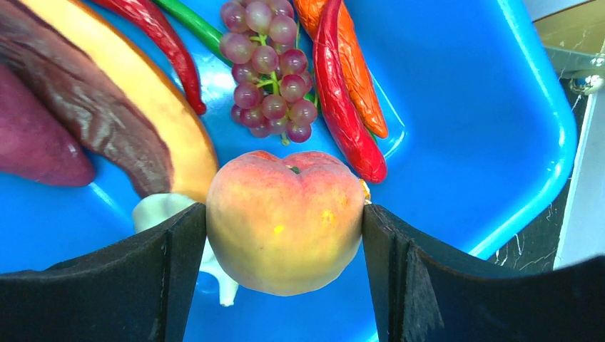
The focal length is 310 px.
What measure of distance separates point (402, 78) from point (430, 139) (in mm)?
56

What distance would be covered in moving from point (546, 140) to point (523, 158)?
1.6 cm

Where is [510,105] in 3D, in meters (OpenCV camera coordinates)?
(0.123, -0.041, 0.182)

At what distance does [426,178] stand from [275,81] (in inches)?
5.41

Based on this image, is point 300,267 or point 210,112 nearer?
point 300,267

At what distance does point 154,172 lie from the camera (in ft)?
0.742

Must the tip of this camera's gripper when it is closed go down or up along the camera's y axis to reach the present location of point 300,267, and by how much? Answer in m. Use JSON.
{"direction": "down", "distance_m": 0.021}

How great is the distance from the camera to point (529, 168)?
0.183 m

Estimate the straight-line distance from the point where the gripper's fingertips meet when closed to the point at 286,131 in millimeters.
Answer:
97

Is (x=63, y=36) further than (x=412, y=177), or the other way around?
(x=412, y=177)

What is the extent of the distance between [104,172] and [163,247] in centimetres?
18.2

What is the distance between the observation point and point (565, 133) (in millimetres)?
169

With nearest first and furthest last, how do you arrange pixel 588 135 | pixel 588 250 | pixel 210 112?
pixel 210 112
pixel 588 135
pixel 588 250

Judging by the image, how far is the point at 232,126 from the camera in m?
0.252

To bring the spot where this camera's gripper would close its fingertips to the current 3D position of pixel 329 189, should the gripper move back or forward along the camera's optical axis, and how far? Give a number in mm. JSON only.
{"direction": "back", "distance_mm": 23}

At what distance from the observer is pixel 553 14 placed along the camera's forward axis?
0.170m

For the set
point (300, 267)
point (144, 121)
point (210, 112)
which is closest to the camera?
point (300, 267)

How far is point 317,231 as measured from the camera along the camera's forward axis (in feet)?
0.403

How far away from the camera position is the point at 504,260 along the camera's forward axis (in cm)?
34.5

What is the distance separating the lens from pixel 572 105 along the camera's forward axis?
1.053 ft

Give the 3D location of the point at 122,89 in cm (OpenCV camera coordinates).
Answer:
(-12.3, -5.8, 20.8)

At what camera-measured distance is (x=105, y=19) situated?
20.0cm

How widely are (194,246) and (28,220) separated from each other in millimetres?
138

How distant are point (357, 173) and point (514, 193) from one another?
0.115m

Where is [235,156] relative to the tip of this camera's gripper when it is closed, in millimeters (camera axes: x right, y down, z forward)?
(-48, -32, 108)

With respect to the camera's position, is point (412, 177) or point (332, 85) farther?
point (412, 177)

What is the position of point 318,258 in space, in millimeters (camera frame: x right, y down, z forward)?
(6, 34, 126)
